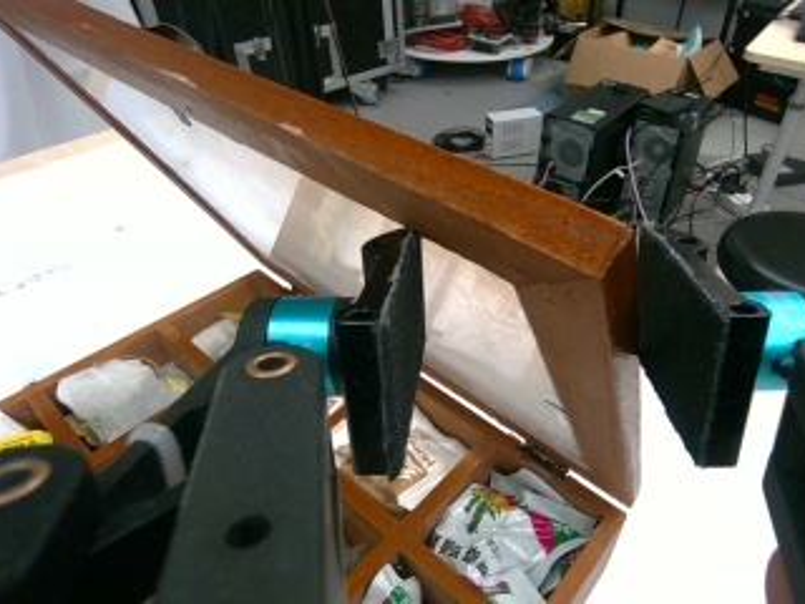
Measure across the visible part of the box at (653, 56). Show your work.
Real span ~ 66.6 cm
Opposite edges: (573, 50), (731, 63)
Span in pixels = sqrt((731 - 573)**2 + (63 - 50)**2) = 159 px
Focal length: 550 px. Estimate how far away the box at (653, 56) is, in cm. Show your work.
Distance from the camera = focal length * real span / span in pixels = 550 * 66.6 / 159 = 230.4 cm
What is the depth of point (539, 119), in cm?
198.6
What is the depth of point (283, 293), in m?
0.328
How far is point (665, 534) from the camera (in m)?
0.274
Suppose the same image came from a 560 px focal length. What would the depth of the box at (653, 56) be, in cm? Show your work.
Distance from the camera = focal length * real span / span in pixels = 560 * 66.6 / 159 = 234.6 cm
